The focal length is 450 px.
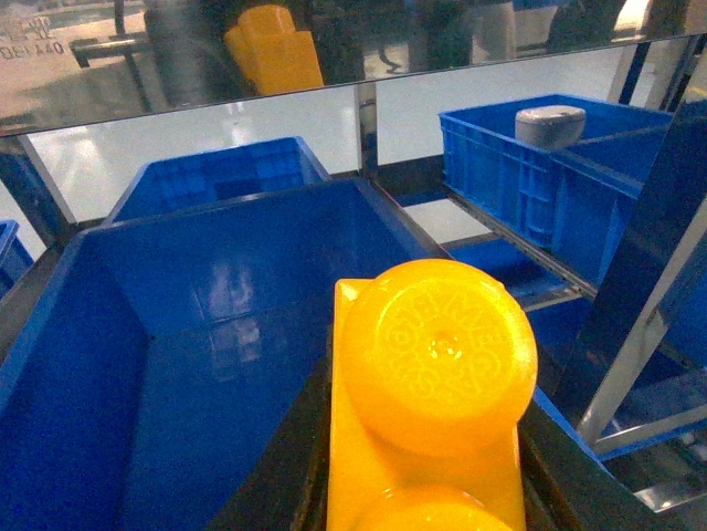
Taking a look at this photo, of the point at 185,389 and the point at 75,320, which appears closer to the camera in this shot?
the point at 75,320

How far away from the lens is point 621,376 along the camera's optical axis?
36.0 cm

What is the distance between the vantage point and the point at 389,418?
0.07 metres

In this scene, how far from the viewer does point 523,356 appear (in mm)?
65

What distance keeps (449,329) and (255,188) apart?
3.187 ft

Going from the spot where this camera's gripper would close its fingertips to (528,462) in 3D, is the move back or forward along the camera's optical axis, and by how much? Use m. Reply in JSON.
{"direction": "back", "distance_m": 0.032}

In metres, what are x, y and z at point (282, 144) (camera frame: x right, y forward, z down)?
(-0.172, 0.960, -0.283)

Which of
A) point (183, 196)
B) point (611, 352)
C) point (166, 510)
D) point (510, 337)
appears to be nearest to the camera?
point (510, 337)

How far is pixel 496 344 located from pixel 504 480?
2.2 cm

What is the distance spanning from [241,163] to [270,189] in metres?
0.08

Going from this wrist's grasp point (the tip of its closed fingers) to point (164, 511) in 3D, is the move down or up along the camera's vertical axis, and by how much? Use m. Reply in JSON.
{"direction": "down", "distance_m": 0.201}

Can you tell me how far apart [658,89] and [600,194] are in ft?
2.48

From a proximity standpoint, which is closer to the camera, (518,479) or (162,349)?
(518,479)

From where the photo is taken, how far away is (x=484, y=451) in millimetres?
69

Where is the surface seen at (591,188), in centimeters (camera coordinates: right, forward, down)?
(30.3, 58.4, -11.5)

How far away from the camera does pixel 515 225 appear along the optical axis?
0.82 metres

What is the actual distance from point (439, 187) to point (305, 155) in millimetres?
390

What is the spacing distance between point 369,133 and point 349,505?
3.203ft

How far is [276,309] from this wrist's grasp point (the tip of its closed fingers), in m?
0.56

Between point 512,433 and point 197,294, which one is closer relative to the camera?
point 512,433

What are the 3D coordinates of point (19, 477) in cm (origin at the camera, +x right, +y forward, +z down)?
(-23.6, 30.6, 13.9)

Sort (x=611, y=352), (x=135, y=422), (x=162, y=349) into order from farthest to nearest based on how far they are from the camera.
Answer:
(x=162, y=349)
(x=135, y=422)
(x=611, y=352)

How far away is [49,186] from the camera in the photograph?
0.87 meters

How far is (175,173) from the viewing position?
0.94 m

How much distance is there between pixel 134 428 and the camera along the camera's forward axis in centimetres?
49.5

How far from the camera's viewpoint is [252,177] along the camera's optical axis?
975 millimetres

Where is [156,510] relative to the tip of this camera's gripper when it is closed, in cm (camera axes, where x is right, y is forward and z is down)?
(-20.3, 32.0, 20.0)
